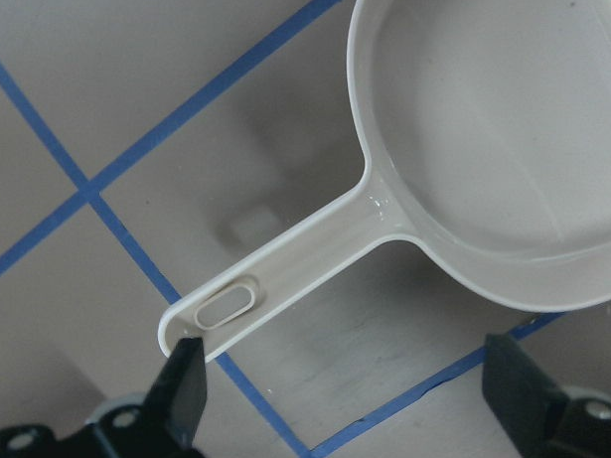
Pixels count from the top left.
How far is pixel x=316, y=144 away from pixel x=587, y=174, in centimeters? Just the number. 16
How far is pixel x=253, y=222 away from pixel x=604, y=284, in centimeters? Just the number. 20
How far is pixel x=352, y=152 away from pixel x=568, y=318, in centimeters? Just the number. 17
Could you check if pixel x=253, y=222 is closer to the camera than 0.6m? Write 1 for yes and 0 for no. 1
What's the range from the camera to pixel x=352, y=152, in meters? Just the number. 0.28
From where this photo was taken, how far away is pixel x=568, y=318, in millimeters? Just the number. 294
